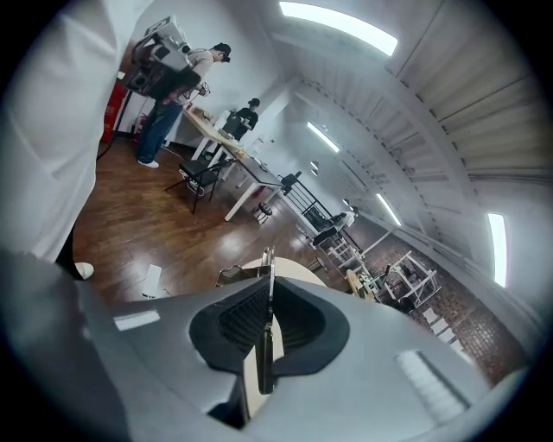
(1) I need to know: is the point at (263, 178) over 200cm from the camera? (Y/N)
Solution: N.
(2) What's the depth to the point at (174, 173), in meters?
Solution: Around 1.237m.
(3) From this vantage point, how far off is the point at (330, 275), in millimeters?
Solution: Around 2406mm.
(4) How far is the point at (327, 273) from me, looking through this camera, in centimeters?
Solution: Around 240.8cm.
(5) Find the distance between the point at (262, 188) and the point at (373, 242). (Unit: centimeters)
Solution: Around 364.4cm.
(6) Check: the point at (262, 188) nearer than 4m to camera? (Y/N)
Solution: Y.
